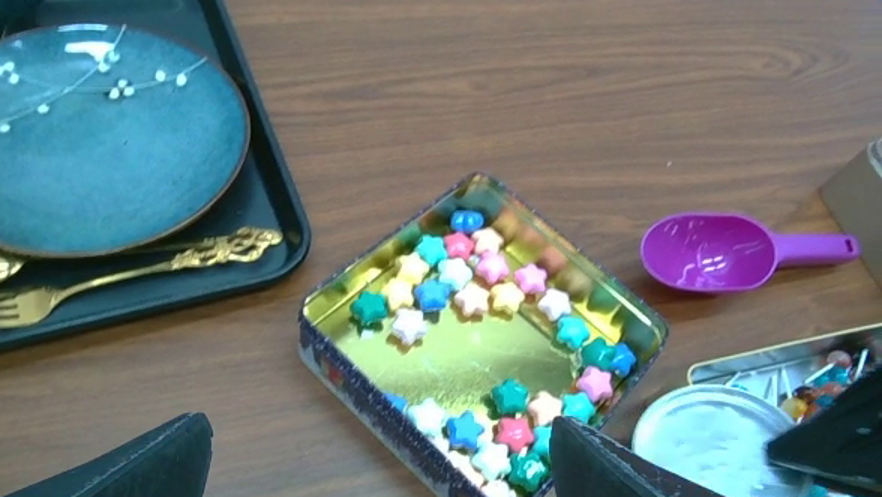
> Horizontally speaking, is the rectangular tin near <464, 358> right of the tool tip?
Yes
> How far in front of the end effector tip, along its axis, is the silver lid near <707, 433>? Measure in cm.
Roughly 9.9 cm ahead of the tips.
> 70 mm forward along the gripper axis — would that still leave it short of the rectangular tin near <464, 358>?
Yes
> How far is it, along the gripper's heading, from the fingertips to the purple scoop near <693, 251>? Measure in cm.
It's 25.9 cm.
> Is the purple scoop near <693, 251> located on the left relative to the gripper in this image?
No
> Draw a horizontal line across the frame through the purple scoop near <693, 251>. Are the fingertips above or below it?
The fingertips appear below the purple scoop near <693, 251> in the frame.
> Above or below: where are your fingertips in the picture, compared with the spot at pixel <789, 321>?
The fingertips appear below the spot at pixel <789, 321> in the picture.
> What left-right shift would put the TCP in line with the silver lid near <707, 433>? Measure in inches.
Just about 7.1 in right.
